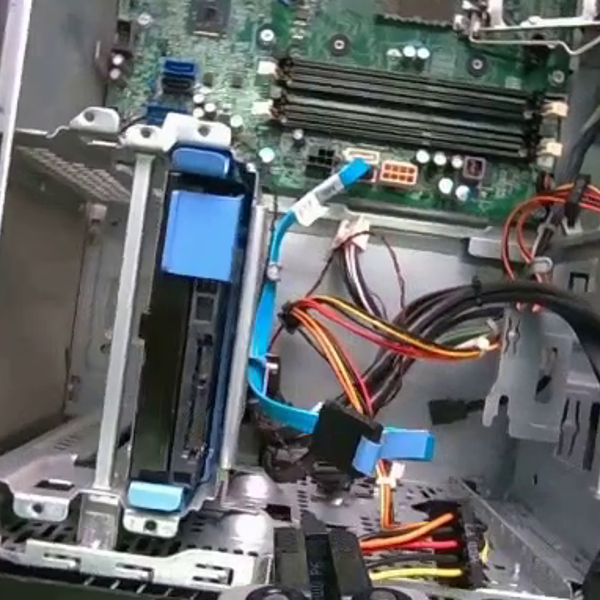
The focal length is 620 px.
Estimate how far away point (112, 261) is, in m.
0.348
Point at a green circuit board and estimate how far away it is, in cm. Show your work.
Location: (203, 2)
Edges: (126, 31), (564, 85)
Apparent size = sqrt((564 - 126)^2 + (85 - 31)^2) = 441 px
Actual size ≈ 23.6 cm
Distance = focal length * actual size / apparent size = 620 * 23.6 / 441 = 33.2 cm
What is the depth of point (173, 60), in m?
0.331
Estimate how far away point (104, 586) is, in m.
0.186
